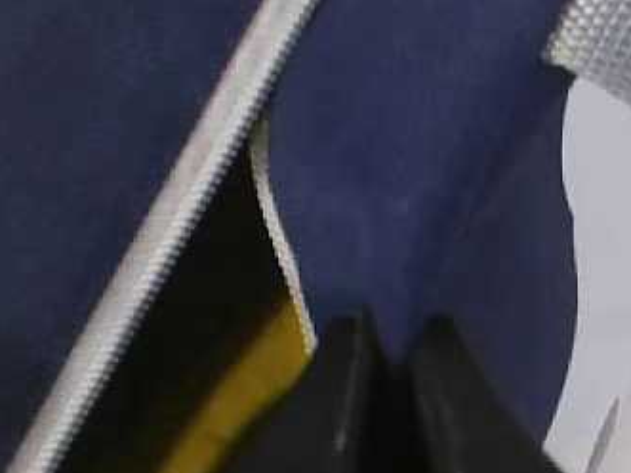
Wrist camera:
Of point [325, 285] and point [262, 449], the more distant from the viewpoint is point [325, 285].
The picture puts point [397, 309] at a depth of 11 cm.
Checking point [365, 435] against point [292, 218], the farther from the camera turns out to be point [292, 218].
